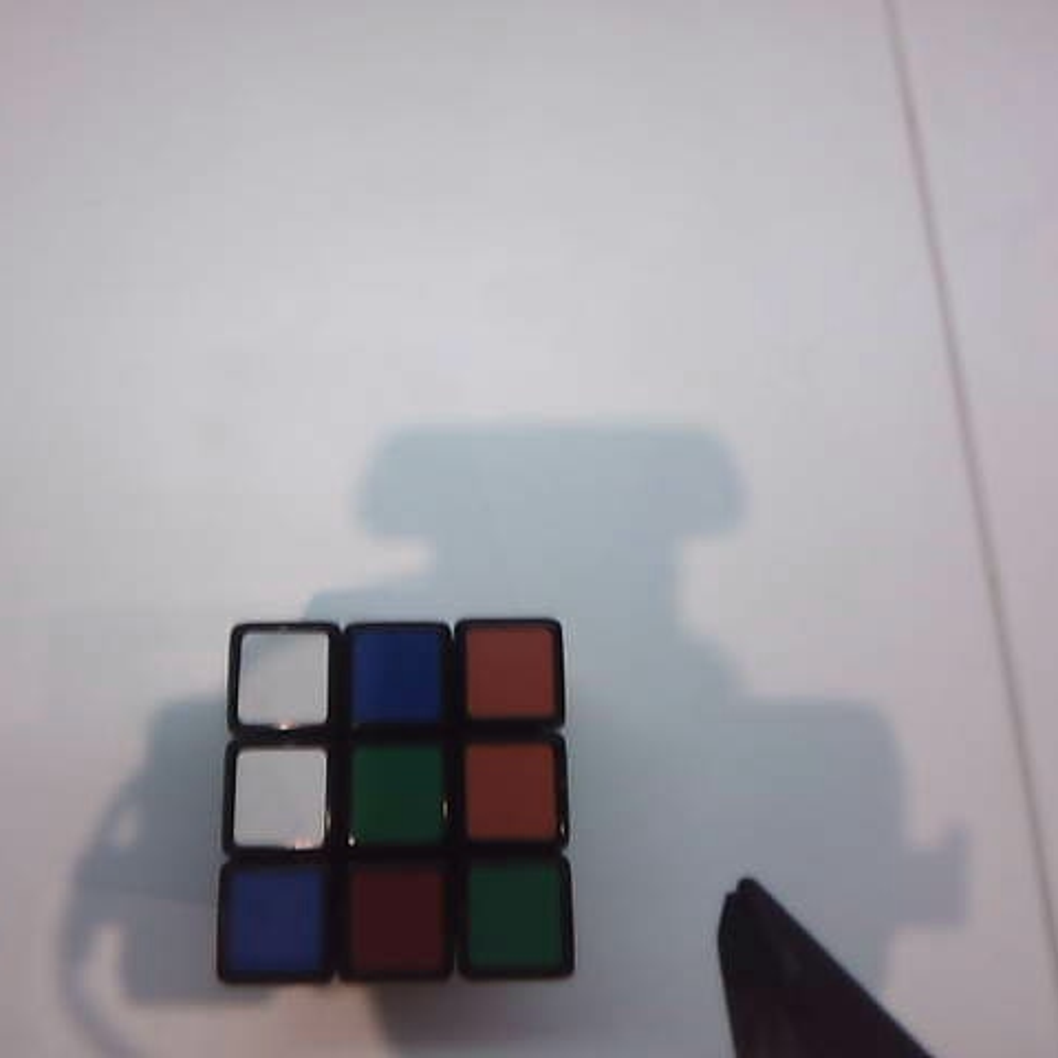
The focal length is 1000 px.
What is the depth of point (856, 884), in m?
0.221
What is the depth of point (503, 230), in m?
0.250
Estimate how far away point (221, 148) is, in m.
0.253
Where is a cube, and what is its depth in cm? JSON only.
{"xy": [272, 937], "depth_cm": 16.0}
